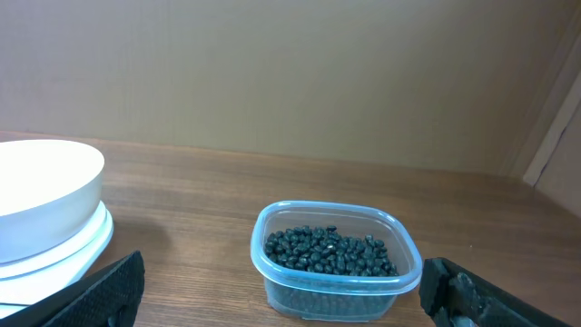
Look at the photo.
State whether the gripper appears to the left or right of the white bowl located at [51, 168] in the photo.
right

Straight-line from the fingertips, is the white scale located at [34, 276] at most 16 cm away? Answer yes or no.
No

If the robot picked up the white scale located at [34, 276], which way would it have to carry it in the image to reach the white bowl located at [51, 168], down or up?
up

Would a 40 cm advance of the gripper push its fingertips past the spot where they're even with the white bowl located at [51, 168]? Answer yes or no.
Yes

